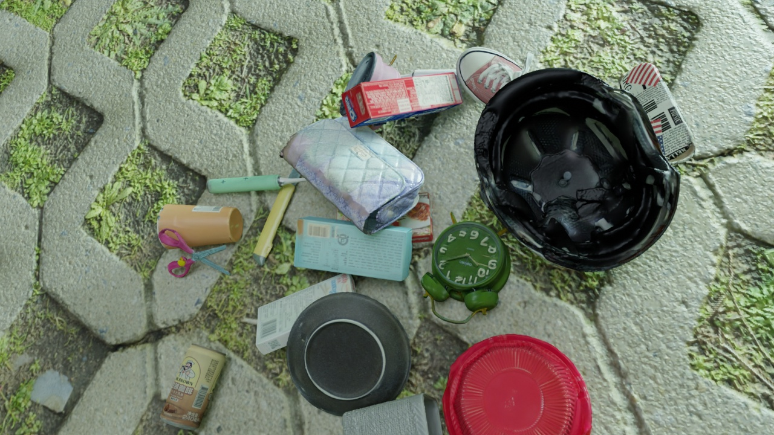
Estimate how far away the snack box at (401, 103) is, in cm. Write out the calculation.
Edge pixels: (344, 107), (459, 90)
Physical size ≈ 18.3 cm
Size in pixels = sqrt((459 - 344)^2 + (107 - 90)^2) = 116 px
Focal length ≈ 550 px
Depth = focal length * physical size / size in pixels = 550 * 18.3 / 116 = 86.8 cm
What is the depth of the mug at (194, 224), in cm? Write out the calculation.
Edge pixels: (157, 225), (243, 228)
Physical size ≈ 14.6 cm
Size in pixels = sqrt((243 - 157)^2 + (228 - 225)^2) = 86 px
Depth = focal length * physical size / size in pixels = 550 * 14.6 / 86 = 93.4 cm
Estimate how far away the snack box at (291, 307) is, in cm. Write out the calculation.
Edge pixels: (256, 331), (354, 291)
Physical size ≈ 15.9 cm
Size in pixels = sqrt((354 - 256)^2 + (331 - 291)^2) = 106 px
Depth = focal length * physical size / size in pixels = 550 * 15.9 / 106 = 82.5 cm
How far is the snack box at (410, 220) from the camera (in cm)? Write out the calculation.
Edge pixels: (336, 218), (430, 210)
Physical size ≈ 14.9 cm
Size in pixels = sqrt((430 - 336)^2 + (218 - 210)^2) = 94 px
Depth = focal length * physical size / size in pixels = 550 * 14.9 / 94 = 87.2 cm
